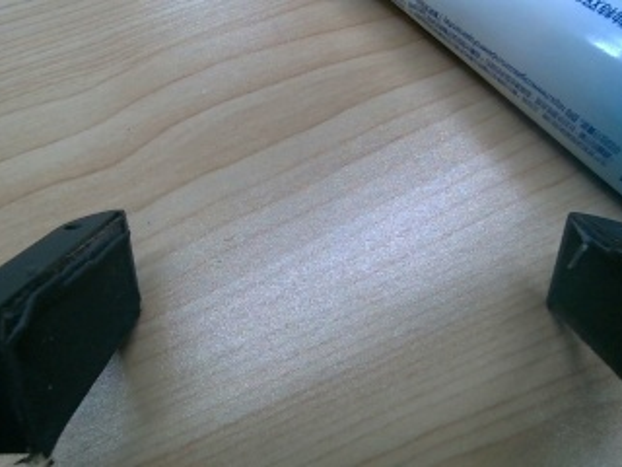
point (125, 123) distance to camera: 117 millimeters
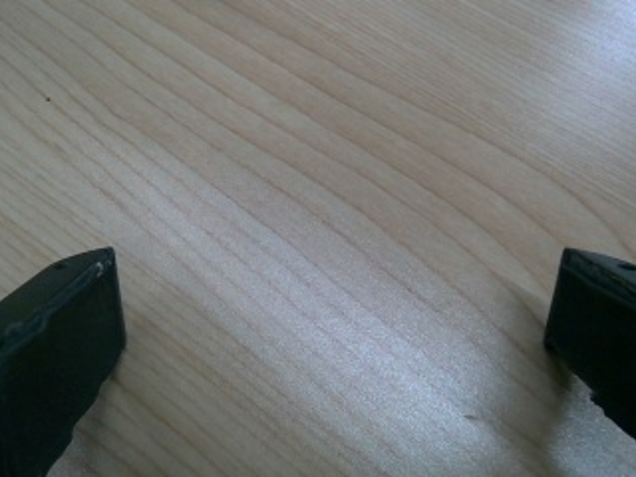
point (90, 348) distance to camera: 68 millimeters
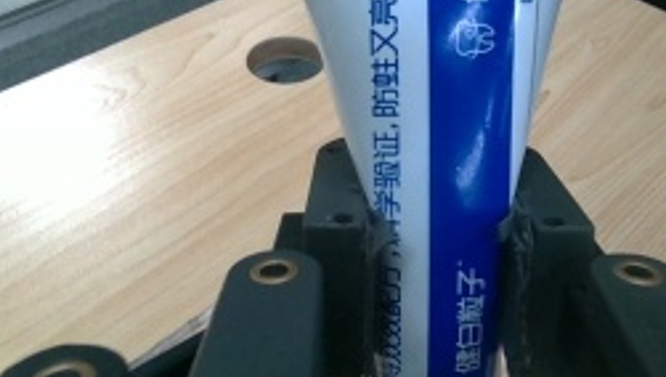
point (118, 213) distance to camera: 284 millimeters
